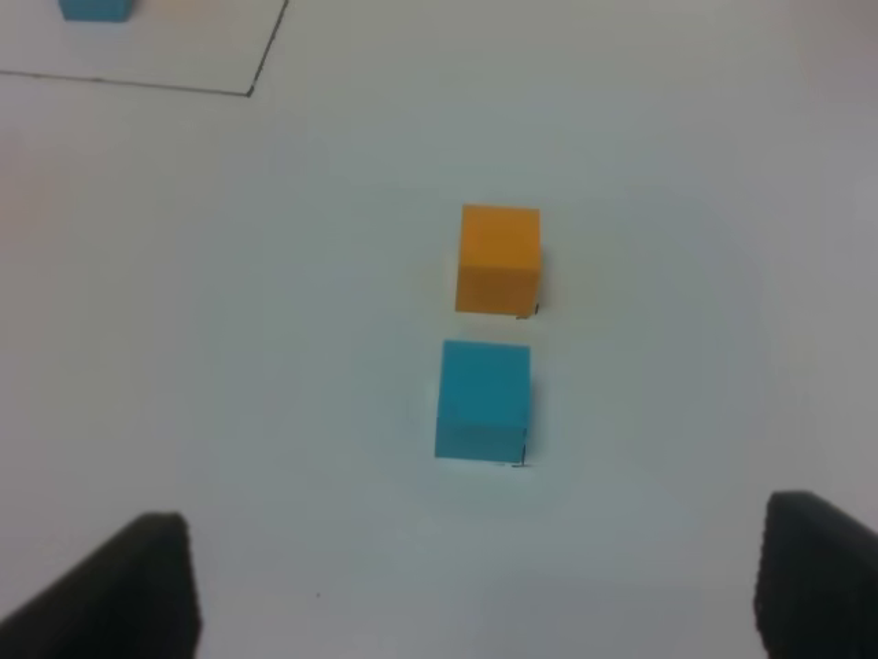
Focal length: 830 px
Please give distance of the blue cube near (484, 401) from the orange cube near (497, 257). 8.1 cm.
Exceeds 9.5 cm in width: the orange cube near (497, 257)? No.
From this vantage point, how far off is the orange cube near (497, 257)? 41.1 cm.
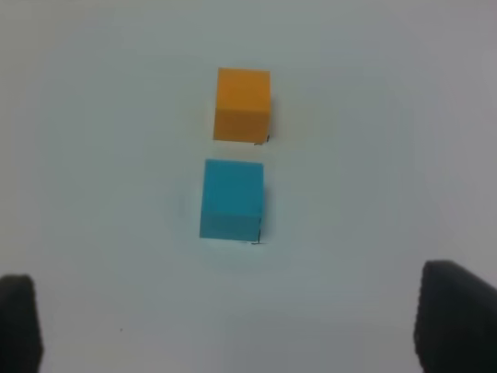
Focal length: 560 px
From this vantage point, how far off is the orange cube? 41.1 cm.
